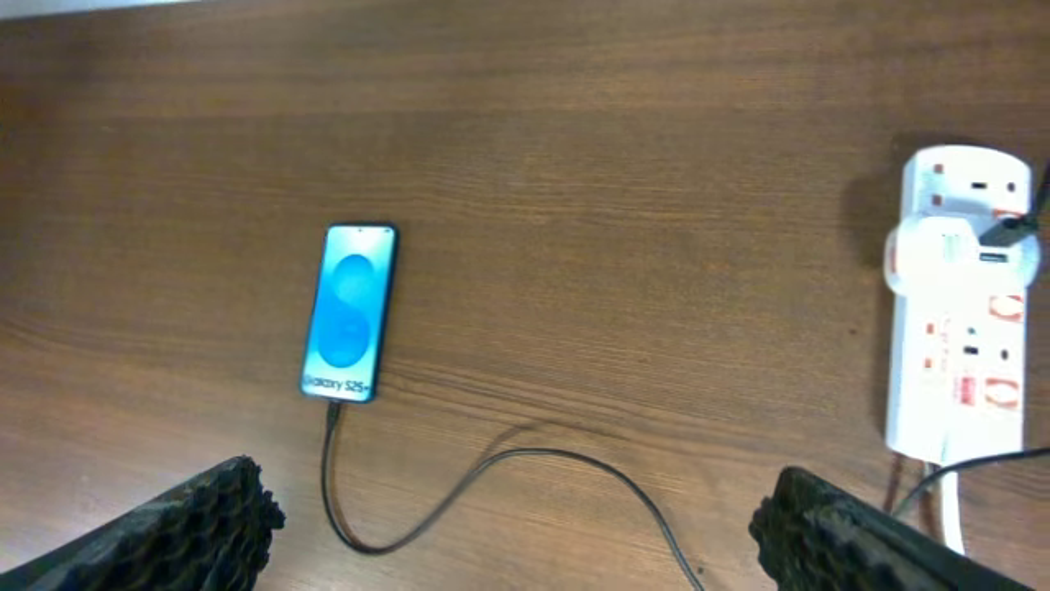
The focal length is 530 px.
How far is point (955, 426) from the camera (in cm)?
32.4
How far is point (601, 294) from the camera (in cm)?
42.5
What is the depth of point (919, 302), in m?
0.342
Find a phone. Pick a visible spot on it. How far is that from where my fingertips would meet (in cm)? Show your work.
Where the fingertips would meet: pixel (519, 489), depth ≈ 9.5 cm
Phone: pixel (348, 322), depth ≈ 47.3 cm
Forward = object depth − fingertip depth = 47.3 − 9.5 = 37.8 cm
Right of the fingertips ≈ -15.2 cm
Down from the fingertips ≈ -0.9 cm
Total distance = √(forward² + right² + down²) = √(37.8² + (-15.2)² + (-0.9)²) = 40.8 cm
